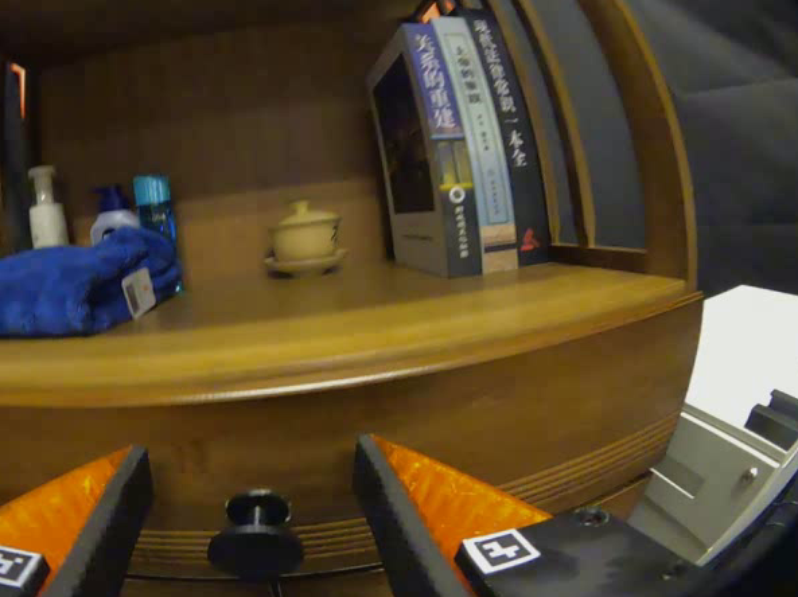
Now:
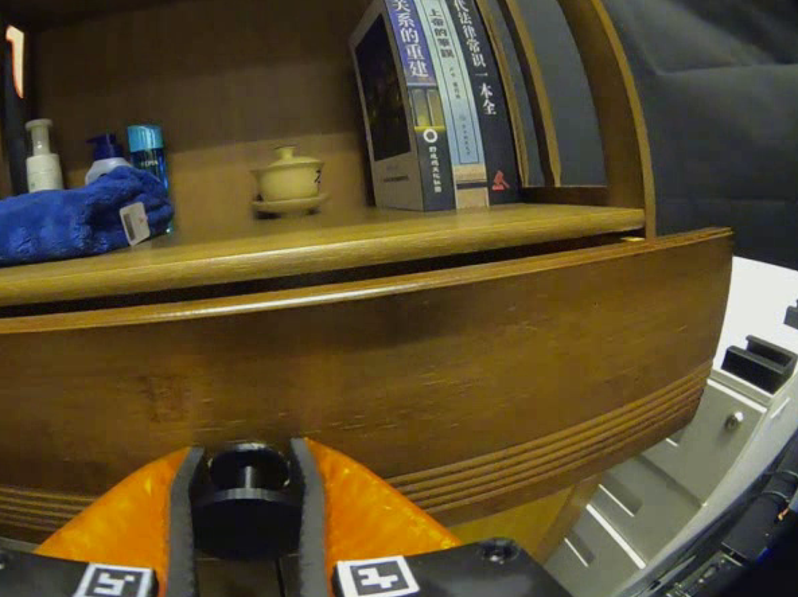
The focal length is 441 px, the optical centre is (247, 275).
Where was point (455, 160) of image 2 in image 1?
[483, 221]
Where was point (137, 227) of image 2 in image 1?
[142, 297]
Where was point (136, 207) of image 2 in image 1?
[140, 275]
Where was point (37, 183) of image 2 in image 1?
[40, 236]
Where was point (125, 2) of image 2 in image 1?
[129, 37]
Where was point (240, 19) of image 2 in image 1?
[250, 56]
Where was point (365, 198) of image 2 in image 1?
[384, 252]
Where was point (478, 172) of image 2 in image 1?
[507, 233]
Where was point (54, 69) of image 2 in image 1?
[57, 110]
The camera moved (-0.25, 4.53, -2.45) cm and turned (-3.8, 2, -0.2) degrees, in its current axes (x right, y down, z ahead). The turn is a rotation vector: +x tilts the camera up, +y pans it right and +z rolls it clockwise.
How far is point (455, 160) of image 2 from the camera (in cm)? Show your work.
Same point in image 1: (483, 221)
Lens distortion: too large to triangulate
Depth ~ 35.2 cm
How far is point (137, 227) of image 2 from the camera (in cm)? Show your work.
Same point in image 1: (142, 297)
Lens distortion: too large to triangulate
Depth ~ 39.9 cm
